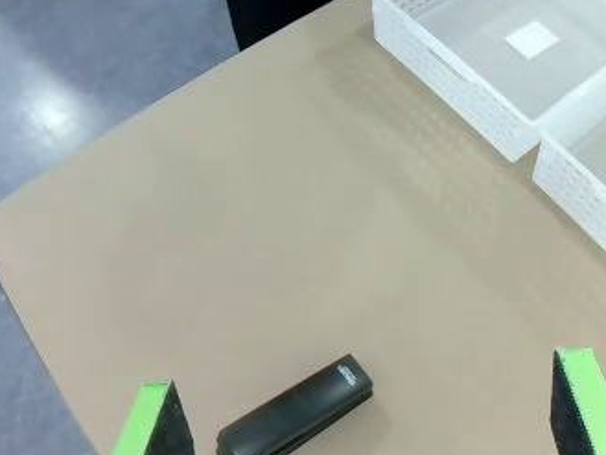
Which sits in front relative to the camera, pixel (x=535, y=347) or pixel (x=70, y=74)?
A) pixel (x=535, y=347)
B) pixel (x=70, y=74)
A
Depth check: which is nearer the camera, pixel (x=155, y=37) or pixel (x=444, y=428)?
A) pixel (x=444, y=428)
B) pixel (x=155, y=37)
A
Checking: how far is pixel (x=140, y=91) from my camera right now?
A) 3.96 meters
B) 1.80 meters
B
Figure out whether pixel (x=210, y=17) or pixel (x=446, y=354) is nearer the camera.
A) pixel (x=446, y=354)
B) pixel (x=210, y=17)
A
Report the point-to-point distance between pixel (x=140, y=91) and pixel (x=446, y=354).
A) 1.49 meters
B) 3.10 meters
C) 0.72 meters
A
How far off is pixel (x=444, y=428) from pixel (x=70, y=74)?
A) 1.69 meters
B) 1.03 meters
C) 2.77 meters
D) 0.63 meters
A
